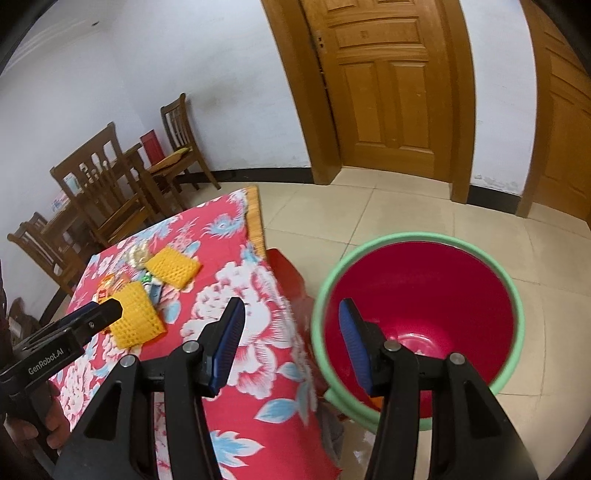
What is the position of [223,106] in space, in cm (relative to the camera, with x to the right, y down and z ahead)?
(-50.6, -99.9, 136.9)

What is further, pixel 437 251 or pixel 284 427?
pixel 437 251

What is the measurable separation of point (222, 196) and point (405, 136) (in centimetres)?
122.0

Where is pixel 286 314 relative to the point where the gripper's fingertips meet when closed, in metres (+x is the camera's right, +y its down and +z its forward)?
(-0.009, 0.040, 0.114)

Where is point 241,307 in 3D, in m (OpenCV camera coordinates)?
(-0.027, 0.033, 0.113)

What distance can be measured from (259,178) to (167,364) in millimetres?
1789

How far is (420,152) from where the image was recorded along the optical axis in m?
1.16

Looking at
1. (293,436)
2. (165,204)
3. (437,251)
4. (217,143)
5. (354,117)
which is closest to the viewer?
(293,436)

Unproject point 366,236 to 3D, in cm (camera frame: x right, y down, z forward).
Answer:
(34.6, -3.7, 104.7)

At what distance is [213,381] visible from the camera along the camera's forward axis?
0.211ft

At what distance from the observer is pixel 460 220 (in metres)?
0.93

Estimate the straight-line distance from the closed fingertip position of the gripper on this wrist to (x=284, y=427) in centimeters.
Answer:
11.7

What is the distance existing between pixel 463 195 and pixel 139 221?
71.69 inches

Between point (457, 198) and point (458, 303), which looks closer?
point (458, 303)

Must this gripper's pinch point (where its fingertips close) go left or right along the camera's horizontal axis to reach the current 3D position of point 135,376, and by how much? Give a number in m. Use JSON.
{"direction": "left", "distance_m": 0.055}

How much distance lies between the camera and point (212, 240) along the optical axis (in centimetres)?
36.4

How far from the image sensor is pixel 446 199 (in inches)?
41.91

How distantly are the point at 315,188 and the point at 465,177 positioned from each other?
37.09 inches

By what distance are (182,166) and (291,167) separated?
85.5cm

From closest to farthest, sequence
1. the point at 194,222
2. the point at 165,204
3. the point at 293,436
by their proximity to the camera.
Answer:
1. the point at 293,436
2. the point at 194,222
3. the point at 165,204

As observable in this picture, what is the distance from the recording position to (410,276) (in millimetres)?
314

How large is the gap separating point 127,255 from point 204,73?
1.58 meters

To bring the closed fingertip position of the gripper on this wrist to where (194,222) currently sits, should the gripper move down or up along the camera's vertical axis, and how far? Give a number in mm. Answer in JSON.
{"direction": "up", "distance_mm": 83}

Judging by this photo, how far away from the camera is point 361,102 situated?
45.96 inches

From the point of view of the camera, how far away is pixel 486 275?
210mm

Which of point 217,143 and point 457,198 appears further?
point 217,143

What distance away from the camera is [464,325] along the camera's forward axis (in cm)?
27.5
